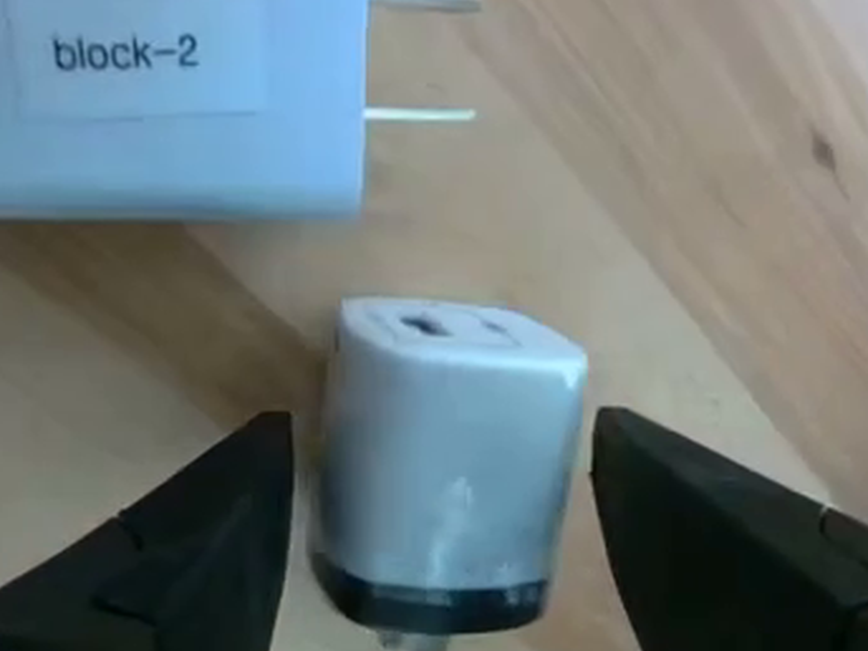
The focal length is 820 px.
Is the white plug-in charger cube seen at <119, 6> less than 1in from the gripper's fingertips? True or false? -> False.
